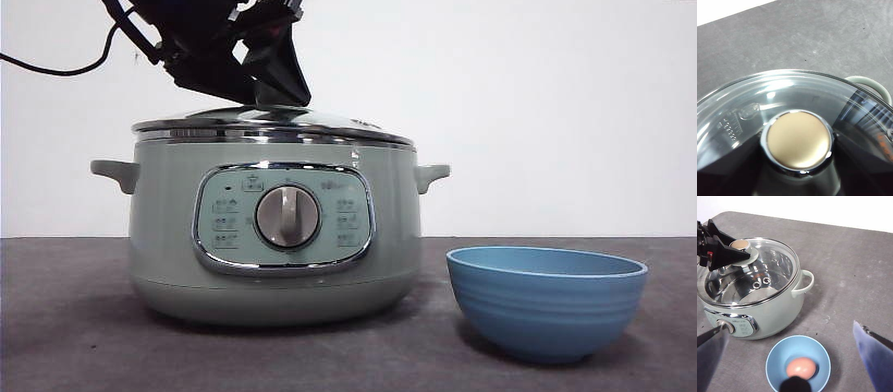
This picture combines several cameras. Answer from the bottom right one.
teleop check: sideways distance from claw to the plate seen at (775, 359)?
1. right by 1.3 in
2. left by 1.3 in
2.
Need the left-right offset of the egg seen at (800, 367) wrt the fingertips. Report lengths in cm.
right by 1.7 cm
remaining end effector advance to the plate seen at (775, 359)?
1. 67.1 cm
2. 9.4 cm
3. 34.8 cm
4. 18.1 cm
4.
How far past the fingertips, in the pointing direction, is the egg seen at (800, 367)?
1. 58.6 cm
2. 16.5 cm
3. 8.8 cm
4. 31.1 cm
2.
